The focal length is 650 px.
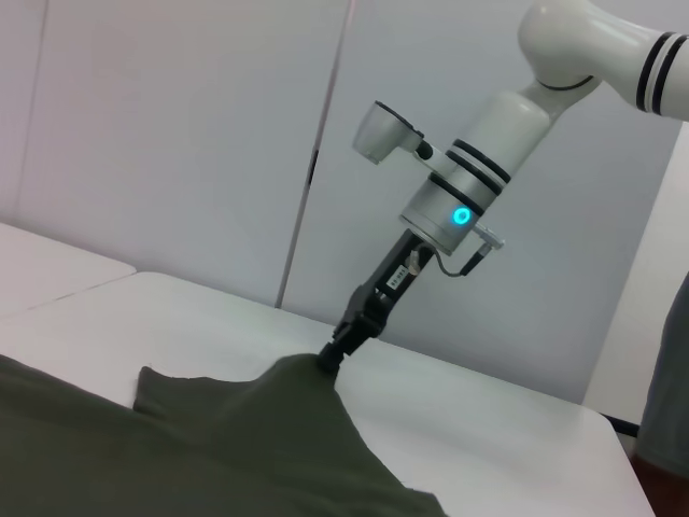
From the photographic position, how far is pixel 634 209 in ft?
2.333

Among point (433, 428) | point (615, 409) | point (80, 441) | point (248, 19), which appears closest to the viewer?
point (80, 441)

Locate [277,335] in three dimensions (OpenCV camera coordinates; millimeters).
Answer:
(-64, 80, 709)

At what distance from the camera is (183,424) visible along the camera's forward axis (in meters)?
0.474

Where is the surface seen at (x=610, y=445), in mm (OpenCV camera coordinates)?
(267, 179, 646)

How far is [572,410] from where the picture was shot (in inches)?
28.07

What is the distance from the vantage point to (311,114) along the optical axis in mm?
757

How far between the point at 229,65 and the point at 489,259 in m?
0.374

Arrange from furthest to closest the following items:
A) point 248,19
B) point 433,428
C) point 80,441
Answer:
point 248,19 > point 433,428 > point 80,441

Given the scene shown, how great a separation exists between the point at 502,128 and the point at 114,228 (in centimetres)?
53.9

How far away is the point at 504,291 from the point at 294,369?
0.289 m

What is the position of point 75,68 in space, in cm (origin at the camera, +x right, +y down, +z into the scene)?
(-31.9, -23.7, 80.9)

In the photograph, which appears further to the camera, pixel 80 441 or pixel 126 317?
pixel 126 317

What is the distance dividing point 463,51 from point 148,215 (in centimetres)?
42.5

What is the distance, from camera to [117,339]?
0.599 metres

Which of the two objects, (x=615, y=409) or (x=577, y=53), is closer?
(x=577, y=53)

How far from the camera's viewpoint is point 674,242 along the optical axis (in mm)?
2053

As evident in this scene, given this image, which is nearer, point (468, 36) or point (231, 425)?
point (231, 425)

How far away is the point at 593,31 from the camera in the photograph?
1.482 ft

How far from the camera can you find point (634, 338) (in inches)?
84.09

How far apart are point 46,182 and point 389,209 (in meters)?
0.443

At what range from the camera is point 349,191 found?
2.505 ft

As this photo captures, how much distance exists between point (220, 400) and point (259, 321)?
0.705 feet
